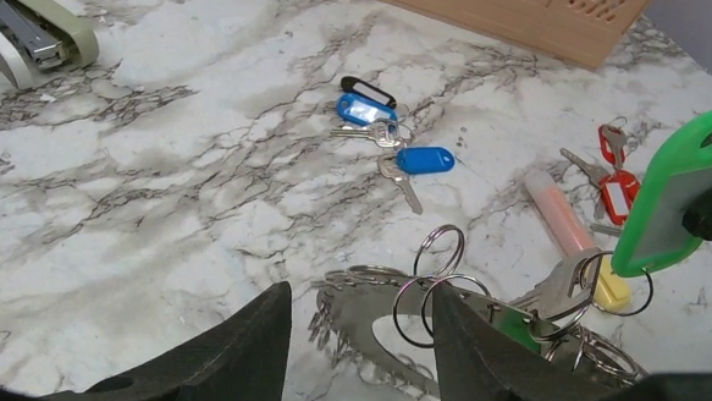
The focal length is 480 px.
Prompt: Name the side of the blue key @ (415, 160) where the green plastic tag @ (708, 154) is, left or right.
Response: right

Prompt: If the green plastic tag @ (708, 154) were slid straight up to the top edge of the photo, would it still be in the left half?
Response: no

